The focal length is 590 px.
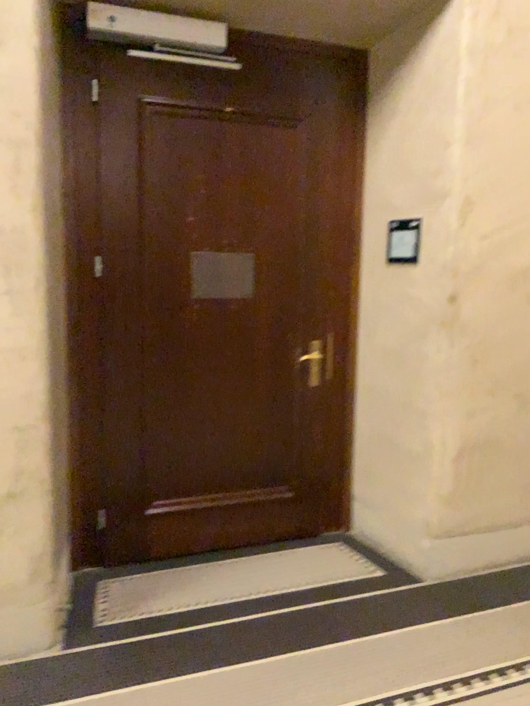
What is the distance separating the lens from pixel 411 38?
2.70 meters

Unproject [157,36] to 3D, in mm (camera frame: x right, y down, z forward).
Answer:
(-462, -1339, 2516)

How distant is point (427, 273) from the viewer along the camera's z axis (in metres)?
2.70

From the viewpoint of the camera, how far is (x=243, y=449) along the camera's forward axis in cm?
304

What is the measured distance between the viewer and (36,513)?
2225 millimetres

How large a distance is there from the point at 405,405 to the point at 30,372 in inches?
67.3

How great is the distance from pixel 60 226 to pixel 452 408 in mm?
1944

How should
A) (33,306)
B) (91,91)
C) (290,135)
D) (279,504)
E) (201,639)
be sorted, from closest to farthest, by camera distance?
1. (33,306)
2. (201,639)
3. (91,91)
4. (290,135)
5. (279,504)

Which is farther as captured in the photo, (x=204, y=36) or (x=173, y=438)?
(x=173, y=438)

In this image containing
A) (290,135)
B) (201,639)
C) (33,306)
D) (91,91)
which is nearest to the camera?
(33,306)

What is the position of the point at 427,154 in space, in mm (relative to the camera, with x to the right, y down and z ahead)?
(727, -884, 2662)

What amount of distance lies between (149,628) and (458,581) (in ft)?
4.74

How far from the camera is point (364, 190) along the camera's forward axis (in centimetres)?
303

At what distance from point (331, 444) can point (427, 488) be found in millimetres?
610

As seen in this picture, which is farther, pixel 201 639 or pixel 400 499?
pixel 400 499

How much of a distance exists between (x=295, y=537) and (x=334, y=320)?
3.93ft

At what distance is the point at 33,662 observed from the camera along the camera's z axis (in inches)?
85.9

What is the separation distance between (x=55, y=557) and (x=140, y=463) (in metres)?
0.58

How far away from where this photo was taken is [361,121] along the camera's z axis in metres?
3.00

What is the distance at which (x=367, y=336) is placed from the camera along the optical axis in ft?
10.2

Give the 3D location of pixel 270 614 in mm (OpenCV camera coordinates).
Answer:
(19, 1116, 2502)

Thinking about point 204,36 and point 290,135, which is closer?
point 204,36

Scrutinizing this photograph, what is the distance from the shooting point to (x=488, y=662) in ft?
7.40
